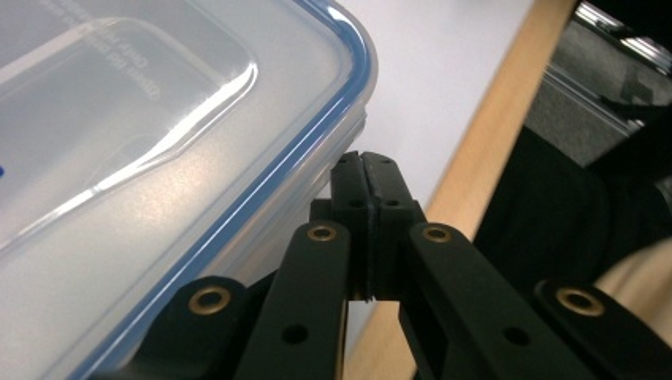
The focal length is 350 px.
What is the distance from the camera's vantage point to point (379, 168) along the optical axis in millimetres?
109

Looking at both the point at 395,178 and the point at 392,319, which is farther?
the point at 392,319

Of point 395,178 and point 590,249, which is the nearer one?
point 395,178

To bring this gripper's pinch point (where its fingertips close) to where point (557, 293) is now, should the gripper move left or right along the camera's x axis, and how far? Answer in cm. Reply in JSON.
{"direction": "right", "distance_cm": 3.5}

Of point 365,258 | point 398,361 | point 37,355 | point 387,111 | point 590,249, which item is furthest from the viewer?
point 590,249

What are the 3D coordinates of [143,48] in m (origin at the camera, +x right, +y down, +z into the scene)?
(-0.086, -0.063, 0.152)

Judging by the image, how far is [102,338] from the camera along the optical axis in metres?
0.097

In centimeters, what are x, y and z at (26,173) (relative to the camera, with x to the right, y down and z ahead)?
(-11.2, -0.6, 12.3)

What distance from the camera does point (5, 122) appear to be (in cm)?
11.7

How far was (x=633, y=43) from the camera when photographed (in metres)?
1.359

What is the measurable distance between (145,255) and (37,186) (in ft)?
0.163

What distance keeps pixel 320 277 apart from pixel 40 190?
4.79 inches

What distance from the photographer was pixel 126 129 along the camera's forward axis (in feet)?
0.454

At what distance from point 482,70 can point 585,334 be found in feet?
0.603

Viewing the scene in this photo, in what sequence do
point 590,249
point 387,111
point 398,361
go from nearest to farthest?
1. point 398,361
2. point 387,111
3. point 590,249

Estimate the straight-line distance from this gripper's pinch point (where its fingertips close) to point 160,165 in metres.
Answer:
0.079

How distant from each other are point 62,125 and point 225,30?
0.265 feet

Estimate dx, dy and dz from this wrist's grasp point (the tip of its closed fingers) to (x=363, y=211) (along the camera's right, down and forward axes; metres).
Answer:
(0.002, 0.010, -0.021)

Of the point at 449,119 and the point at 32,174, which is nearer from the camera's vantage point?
the point at 32,174

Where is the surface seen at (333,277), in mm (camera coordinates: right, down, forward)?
(0, 16, 64)

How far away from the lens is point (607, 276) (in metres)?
0.258

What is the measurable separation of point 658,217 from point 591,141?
105.5 centimetres

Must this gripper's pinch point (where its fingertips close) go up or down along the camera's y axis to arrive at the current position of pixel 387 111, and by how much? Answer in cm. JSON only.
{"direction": "up", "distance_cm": 3.6}

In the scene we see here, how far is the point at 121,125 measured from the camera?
0.138 metres

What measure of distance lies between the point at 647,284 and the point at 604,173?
8.12 inches

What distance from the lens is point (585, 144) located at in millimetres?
1161

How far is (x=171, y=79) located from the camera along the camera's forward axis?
0.150 meters
